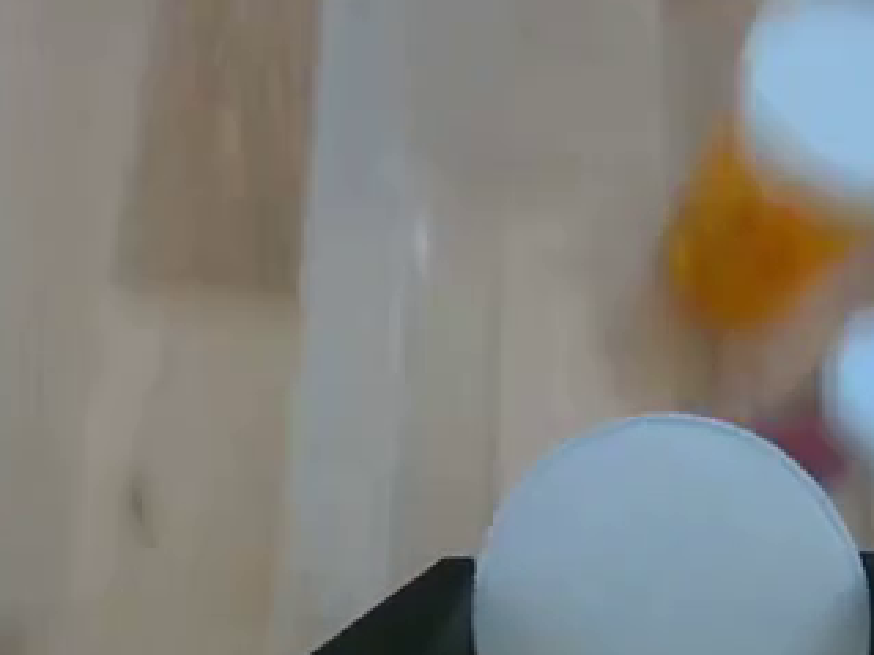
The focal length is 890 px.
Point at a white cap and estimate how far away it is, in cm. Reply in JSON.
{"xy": [675, 609], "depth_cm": 9.8}
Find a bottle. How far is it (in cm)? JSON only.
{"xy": [831, 163], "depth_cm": 16.1}
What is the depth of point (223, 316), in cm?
21.1
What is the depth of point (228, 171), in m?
0.222
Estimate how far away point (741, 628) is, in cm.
9.7
